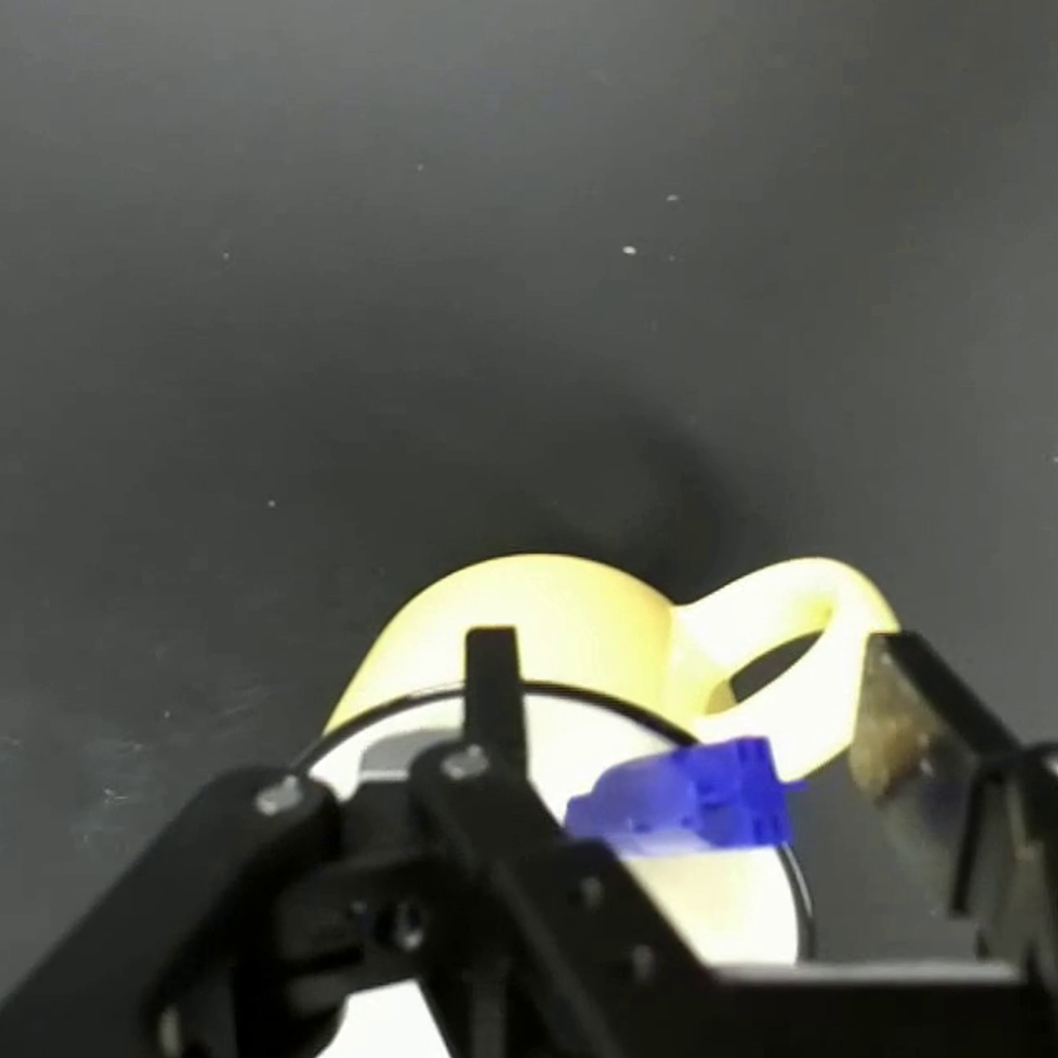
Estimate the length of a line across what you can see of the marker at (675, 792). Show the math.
True size ~ 1.5 cm
Endpoints: (672, 751), (680, 853)
Apparent size = sqrt((680 - 672)**2 + (853 - 751)**2) = 102 px
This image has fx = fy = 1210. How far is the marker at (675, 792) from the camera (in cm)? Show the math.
Distance from the camera = focal length * true size / apparent size = 1210 * 1.5 / 102 = 17.8 cm
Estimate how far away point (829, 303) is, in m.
0.251
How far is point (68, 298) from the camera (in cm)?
26.7
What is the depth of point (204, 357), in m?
0.268
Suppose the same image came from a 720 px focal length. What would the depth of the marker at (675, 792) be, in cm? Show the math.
Distance from the camera = focal length * true size / apparent size = 720 * 1.5 / 102 = 10.6 cm
